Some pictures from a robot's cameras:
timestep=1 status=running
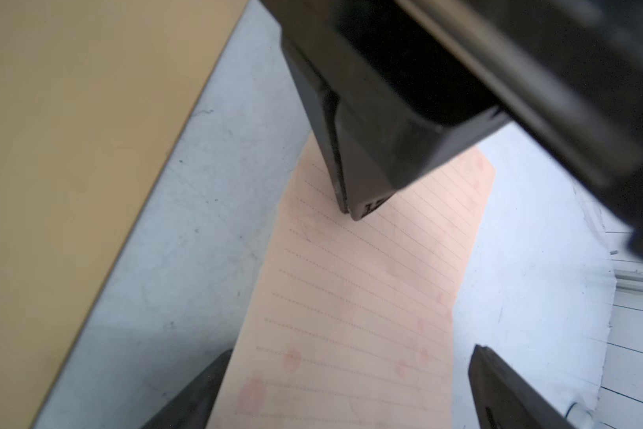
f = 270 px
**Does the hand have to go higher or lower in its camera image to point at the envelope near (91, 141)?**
up

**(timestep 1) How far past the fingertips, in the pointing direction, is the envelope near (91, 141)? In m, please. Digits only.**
0.010

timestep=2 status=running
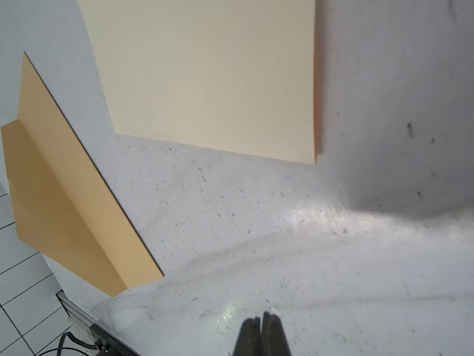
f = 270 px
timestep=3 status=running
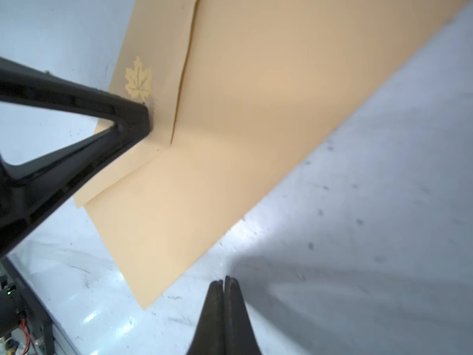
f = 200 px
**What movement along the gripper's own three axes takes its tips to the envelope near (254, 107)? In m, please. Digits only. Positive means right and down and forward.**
0.011, -0.075, 0.021

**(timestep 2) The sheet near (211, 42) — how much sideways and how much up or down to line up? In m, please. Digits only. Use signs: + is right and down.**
-0.025, -0.085

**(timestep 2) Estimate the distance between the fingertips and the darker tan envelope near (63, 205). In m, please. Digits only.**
0.322

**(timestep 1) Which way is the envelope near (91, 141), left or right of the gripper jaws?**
left

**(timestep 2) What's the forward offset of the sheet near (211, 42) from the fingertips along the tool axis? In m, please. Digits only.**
0.070

